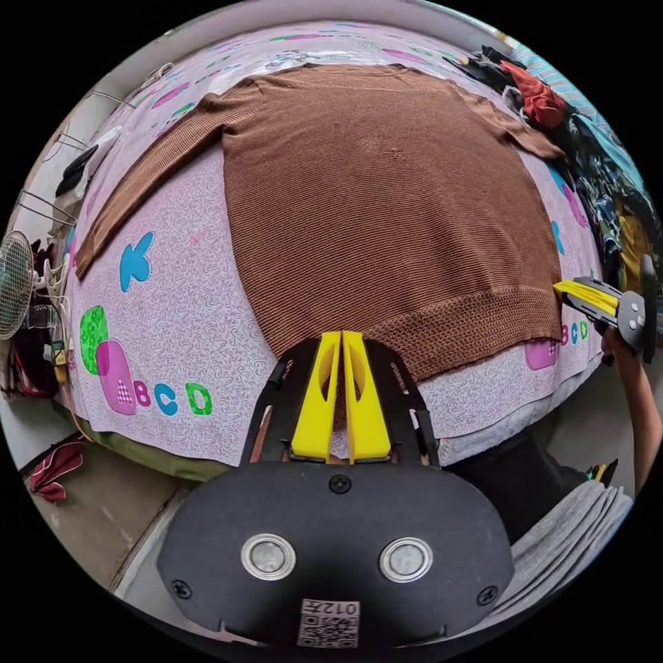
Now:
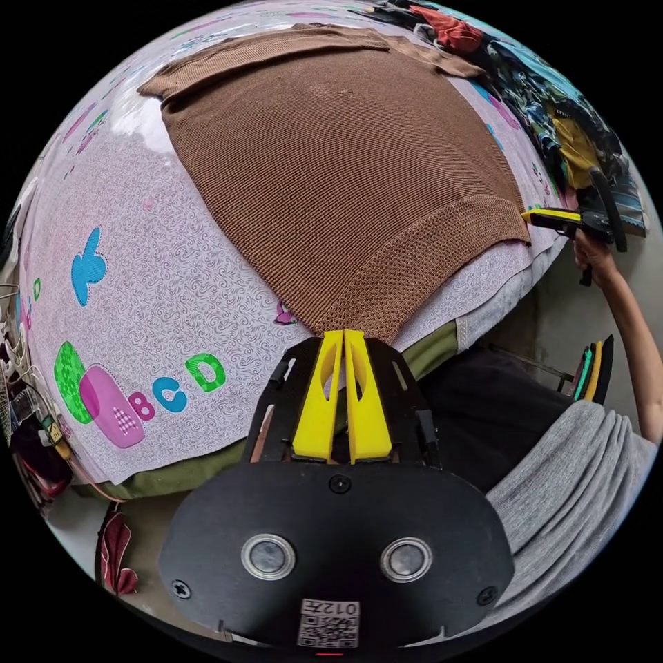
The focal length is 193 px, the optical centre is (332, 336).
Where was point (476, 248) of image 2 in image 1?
[489, 348]
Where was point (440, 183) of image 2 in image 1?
[469, 268]
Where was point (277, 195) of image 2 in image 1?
[295, 250]
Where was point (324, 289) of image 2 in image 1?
hidden
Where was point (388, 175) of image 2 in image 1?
[411, 251]
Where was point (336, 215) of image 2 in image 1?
[344, 283]
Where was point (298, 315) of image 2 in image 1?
hidden
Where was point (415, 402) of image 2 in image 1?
on the gripper
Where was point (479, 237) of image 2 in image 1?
[497, 336]
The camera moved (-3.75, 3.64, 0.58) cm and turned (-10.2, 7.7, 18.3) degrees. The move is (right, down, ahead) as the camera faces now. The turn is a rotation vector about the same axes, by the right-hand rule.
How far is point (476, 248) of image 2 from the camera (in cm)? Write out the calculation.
Same point in image 1: (489, 348)
Lens distortion: too large to triangulate
Depth by eye ~ 18.9 cm
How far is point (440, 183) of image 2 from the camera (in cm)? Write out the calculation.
Same point in image 1: (469, 268)
Lens distortion: too large to triangulate
Depth by eye ~ 16.5 cm
